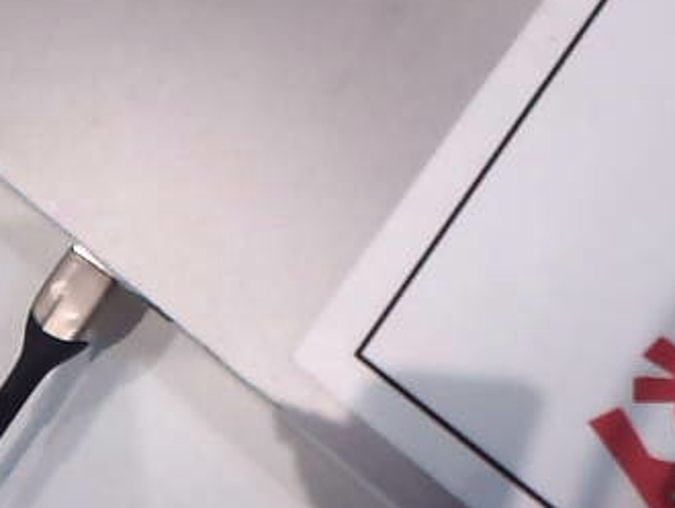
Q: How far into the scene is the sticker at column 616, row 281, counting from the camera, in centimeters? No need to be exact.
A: 14
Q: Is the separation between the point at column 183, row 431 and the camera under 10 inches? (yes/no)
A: Yes
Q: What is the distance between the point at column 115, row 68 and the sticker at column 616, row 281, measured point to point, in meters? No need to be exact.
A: 0.10
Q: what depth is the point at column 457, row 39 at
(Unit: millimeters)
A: 150
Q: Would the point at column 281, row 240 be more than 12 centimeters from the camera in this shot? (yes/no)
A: Yes
